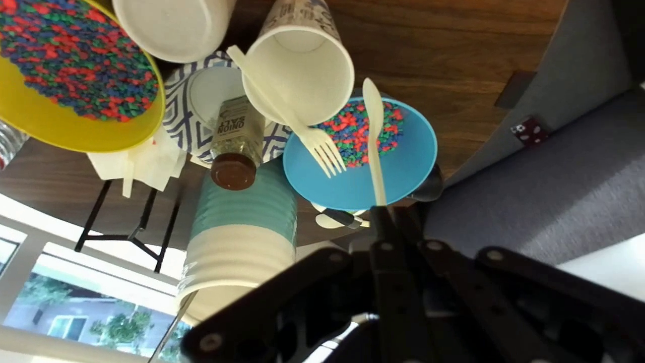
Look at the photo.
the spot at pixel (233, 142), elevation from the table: 8 cm.
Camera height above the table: 38 cm.
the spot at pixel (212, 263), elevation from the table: 18 cm.
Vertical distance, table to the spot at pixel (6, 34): 3 cm.
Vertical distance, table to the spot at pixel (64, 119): 5 cm.
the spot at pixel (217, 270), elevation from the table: 18 cm.
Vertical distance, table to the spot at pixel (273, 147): 3 cm.
